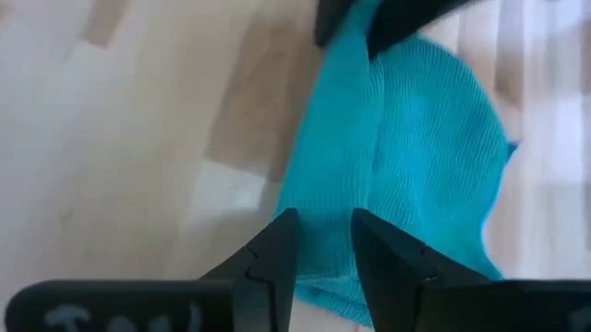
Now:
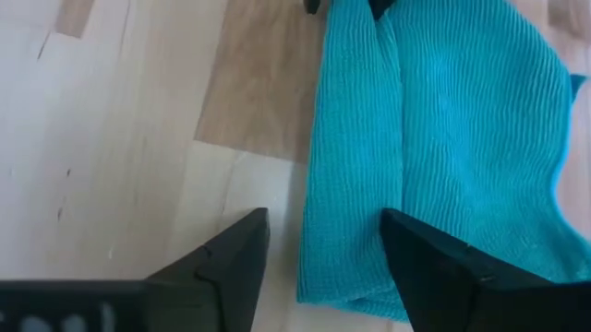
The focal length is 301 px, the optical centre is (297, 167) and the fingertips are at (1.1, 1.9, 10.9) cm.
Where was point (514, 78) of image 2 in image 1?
[468, 134]
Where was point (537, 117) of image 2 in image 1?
[480, 167]
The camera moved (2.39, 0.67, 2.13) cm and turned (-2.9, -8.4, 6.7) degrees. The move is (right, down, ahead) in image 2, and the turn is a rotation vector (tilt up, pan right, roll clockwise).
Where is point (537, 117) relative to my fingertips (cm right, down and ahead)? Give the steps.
Match in image 1: (480, 167)
Lens distortion: small
Corrected for the turn = (480, 167) rotated by (2.9, 8.4, -6.7) degrees = (545, 124)
Shift in x = 545 - 537 = 8 px, too small to triangulate
Depth: about 12.2 cm
Right of the camera: about 9.9 cm
Down from the camera: about -2.1 cm
Offset = (right, down, depth) - fingertips = (9.9, -2.1, 12.2) - (1.1, 1.9, 10.9) = (8.8, -4.0, 1.3) cm
Would closing now pinch that exact spot? no
